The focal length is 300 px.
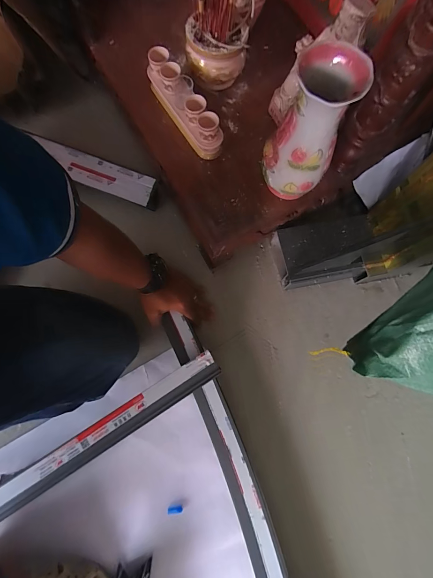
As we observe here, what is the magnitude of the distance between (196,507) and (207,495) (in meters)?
0.03

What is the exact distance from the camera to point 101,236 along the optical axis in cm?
36.8

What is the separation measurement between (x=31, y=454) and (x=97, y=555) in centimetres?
21.9

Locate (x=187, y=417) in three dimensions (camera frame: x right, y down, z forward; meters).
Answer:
(-0.058, 0.255, 0.599)

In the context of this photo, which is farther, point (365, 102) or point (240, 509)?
point (240, 509)

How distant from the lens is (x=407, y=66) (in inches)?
16.14

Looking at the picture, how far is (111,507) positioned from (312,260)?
61.8 centimetres

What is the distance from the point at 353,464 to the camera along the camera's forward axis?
22.93 inches

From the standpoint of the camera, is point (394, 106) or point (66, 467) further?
point (66, 467)

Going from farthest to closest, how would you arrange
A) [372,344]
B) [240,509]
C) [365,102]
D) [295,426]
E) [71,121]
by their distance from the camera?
[71,121] → [295,426] → [240,509] → [365,102] → [372,344]

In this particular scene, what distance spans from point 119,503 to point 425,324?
59.7cm

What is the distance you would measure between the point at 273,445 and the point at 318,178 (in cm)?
51.4

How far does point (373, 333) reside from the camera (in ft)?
1.45

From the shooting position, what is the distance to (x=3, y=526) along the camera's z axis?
53.9 centimetres

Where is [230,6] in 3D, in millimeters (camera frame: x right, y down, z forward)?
(25, -513, 547)

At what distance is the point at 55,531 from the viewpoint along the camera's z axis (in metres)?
0.55

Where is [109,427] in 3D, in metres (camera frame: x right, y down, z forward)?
(-0.176, 0.228, 0.496)

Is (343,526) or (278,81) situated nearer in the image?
(343,526)

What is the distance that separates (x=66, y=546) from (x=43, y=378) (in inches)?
13.88

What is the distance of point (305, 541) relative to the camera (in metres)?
0.56

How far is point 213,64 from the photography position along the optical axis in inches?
23.95

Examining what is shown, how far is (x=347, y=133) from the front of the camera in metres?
0.55

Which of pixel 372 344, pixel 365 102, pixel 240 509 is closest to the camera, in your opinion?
pixel 372 344
